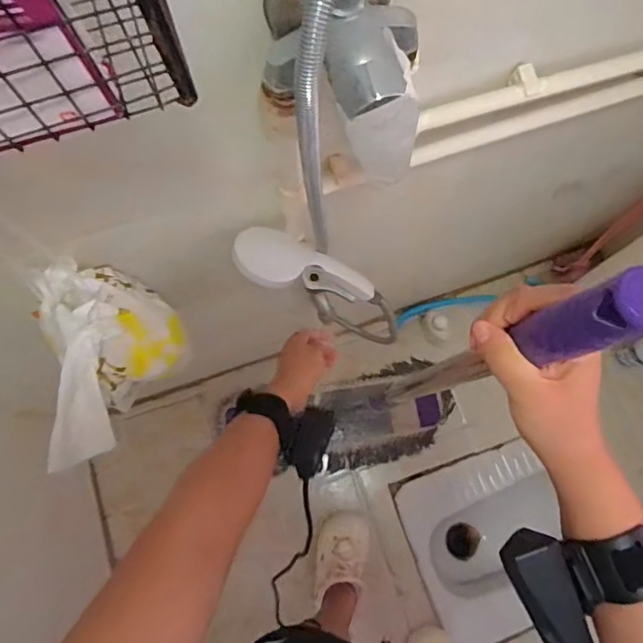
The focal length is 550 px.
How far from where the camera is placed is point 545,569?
1.093 ft

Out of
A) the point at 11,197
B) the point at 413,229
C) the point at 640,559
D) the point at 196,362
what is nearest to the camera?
the point at 640,559

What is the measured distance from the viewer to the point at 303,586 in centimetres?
130.6

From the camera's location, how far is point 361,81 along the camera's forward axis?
1.071 ft

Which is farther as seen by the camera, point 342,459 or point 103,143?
point 342,459

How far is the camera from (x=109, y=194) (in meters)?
0.576

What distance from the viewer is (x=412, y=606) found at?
136.0 centimetres

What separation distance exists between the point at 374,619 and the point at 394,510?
252mm

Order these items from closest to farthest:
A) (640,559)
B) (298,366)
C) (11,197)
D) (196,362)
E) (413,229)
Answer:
(640,559), (11,197), (298,366), (413,229), (196,362)

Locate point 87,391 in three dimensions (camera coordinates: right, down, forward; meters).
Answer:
(-0.240, 0.071, 0.587)

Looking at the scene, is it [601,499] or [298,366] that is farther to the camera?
[298,366]

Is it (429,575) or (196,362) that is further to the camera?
(429,575)

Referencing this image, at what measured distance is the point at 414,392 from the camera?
1.389 m

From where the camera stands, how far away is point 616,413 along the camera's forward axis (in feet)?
4.733

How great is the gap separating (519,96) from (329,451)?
1.054 metres

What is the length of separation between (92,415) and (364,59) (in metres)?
0.452

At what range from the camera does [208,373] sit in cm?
124.3

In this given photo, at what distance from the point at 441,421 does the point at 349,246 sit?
25.02 inches

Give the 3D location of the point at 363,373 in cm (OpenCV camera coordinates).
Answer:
(11.0, 13.0, 139.8)

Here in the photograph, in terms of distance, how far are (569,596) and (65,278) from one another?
49.5cm

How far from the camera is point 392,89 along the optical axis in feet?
1.058

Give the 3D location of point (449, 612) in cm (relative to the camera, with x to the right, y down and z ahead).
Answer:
(30.5, 68.5, 132.5)

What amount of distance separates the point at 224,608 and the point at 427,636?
48.0 cm
